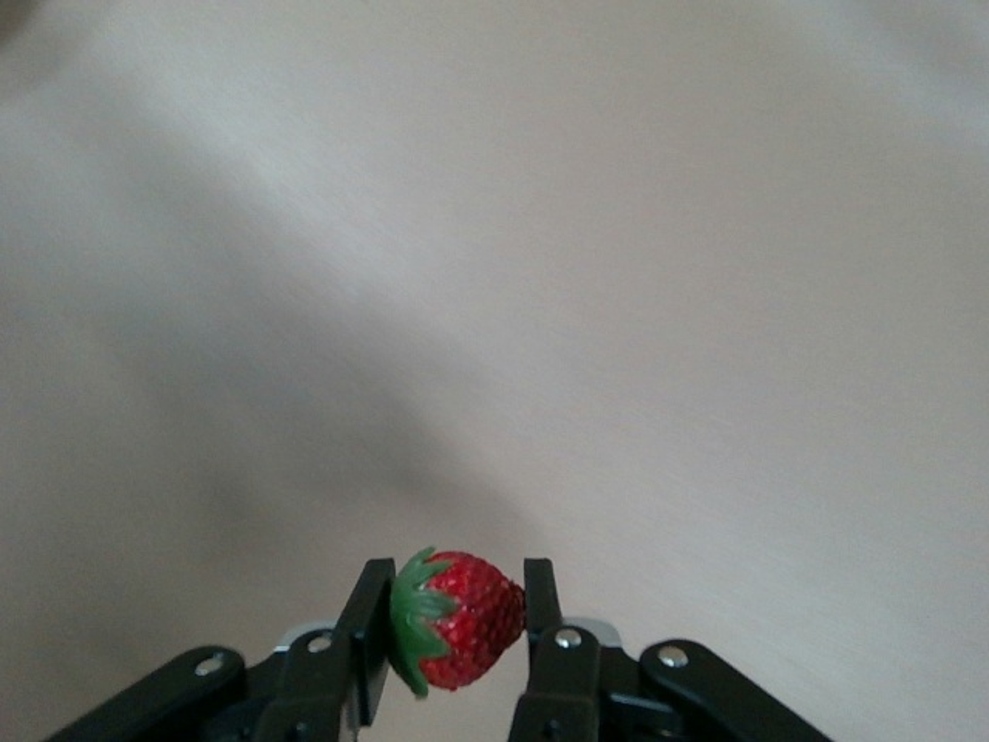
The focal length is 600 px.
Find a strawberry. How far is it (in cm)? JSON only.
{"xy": [458, 611], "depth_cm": 13.1}
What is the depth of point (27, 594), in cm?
24.0
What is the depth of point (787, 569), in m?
0.23
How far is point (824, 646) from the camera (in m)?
0.23
